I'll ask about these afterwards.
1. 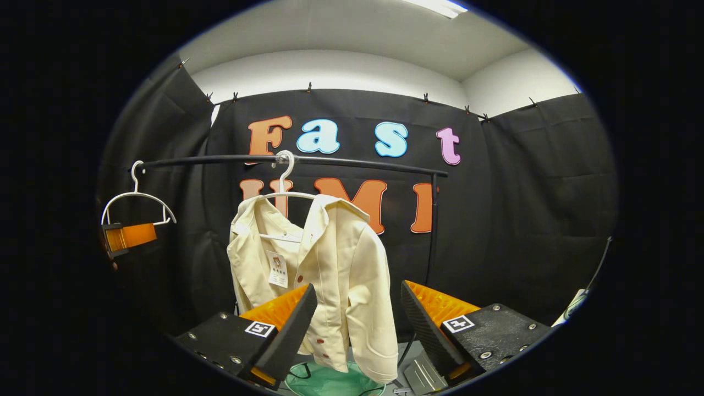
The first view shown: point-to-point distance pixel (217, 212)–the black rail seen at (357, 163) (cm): 94
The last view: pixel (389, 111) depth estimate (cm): 107
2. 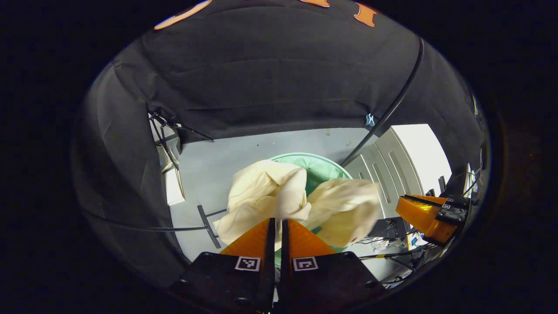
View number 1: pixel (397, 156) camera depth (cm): 102
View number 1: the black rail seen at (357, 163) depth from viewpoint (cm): 42
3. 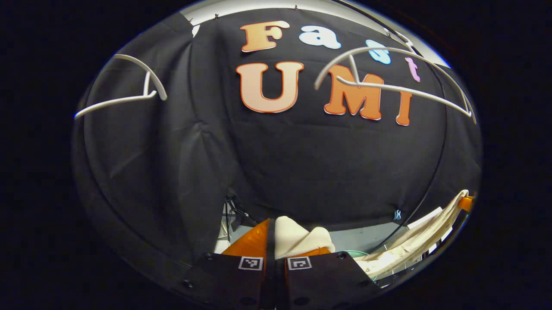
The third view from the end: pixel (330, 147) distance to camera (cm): 100
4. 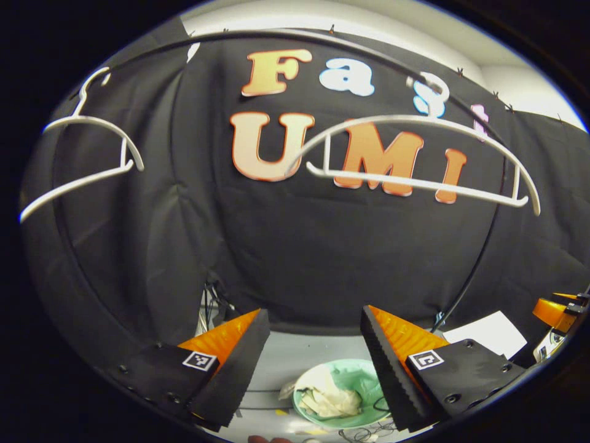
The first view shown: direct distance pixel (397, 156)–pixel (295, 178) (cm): 63
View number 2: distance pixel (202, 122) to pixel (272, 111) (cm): 47
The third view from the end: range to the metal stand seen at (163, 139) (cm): 67
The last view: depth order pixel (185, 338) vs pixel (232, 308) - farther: pixel (232, 308)
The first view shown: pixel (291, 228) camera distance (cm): 40
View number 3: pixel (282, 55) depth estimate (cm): 51
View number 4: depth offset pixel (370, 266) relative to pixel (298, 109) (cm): 23
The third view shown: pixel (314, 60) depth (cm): 50
